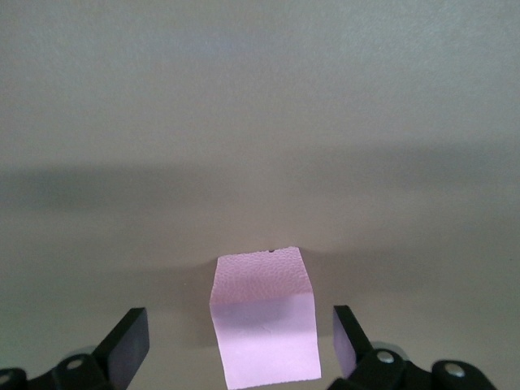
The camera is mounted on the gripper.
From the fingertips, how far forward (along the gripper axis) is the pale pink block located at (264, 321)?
Approx. 0.6 in.
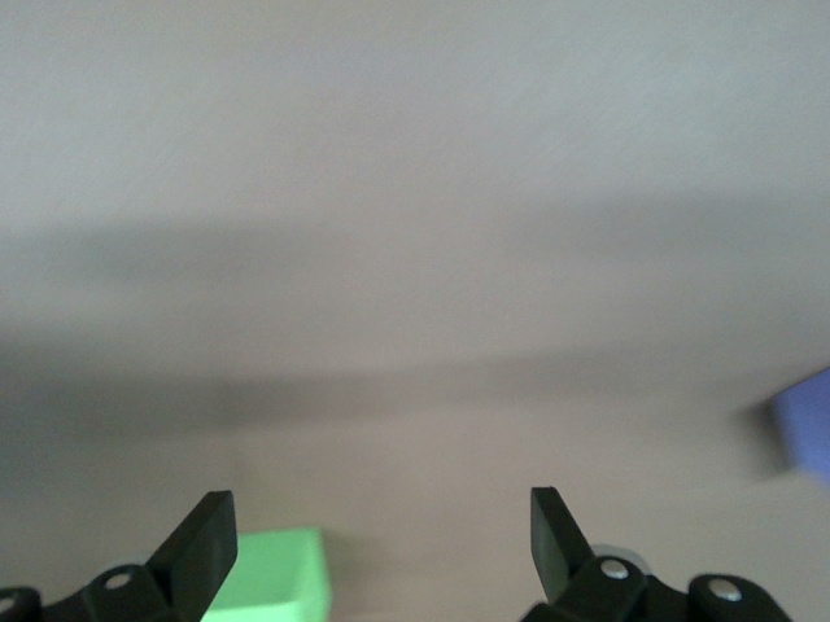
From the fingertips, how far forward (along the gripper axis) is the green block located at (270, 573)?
Approx. 4.7 in.
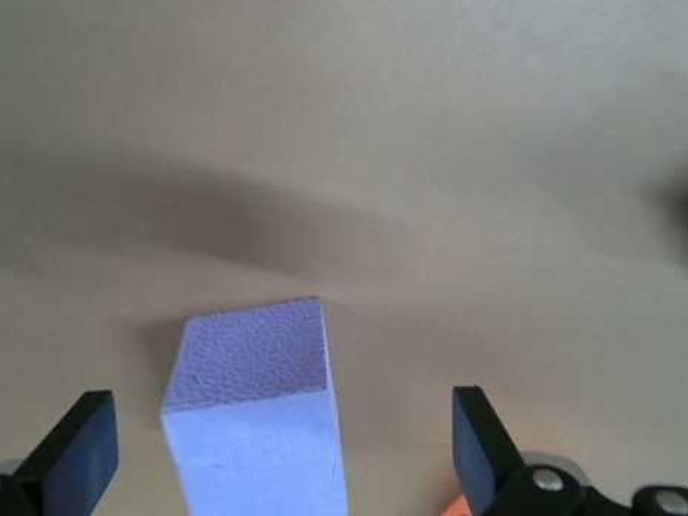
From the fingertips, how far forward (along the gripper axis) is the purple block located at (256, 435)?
Approx. 0.8 in.
